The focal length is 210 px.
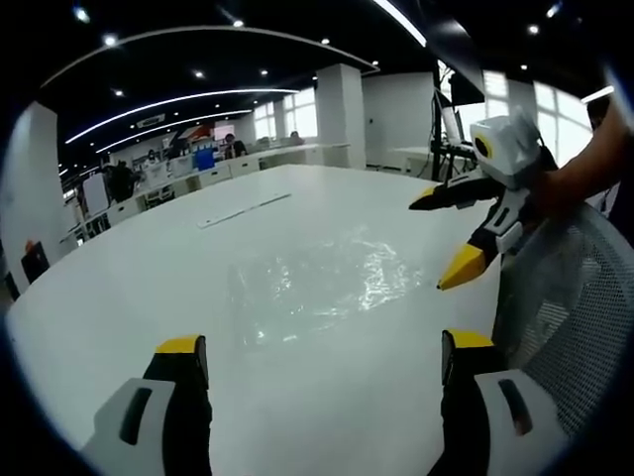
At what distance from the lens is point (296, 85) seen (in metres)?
4.555

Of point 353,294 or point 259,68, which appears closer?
point 353,294

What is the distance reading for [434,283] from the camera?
0.802 ft

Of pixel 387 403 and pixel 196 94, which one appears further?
pixel 196 94

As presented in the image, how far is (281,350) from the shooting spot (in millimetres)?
180

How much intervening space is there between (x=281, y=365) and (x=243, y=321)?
0.075 meters

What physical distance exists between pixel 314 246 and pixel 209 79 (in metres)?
5.349

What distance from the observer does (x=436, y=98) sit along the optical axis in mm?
636

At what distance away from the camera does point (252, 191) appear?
74.7 centimetres

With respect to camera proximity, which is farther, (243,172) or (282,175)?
(243,172)

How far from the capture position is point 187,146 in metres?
4.242

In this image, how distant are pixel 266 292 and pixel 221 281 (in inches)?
3.22

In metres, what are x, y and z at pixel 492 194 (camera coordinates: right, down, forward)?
(0.201, -0.051, 0.184)

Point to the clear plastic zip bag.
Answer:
[317, 283]

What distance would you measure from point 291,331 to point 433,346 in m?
0.145

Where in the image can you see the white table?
[139,268]

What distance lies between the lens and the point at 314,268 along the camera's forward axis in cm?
29.9

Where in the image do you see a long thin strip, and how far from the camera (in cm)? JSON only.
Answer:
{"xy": [244, 210], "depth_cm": 55.1}

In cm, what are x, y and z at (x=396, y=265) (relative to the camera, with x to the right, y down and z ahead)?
(10.7, 3.9, 28.9)

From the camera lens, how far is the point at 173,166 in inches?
72.77
